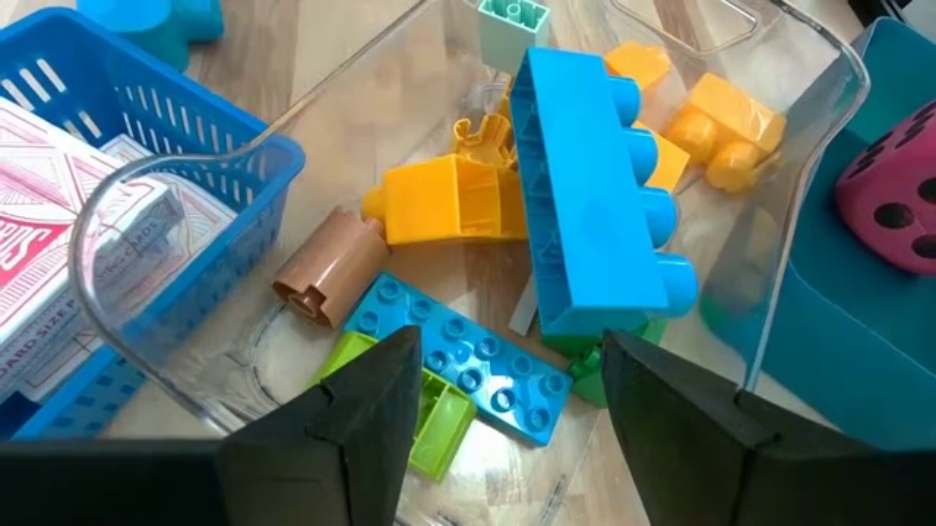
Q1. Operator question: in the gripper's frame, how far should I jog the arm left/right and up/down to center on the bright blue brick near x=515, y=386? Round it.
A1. Shift 1 cm right and 6 cm down.

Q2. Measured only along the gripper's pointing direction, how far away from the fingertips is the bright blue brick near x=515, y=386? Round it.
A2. Around 7 cm forward.

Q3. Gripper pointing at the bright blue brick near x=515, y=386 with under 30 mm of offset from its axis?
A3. No.

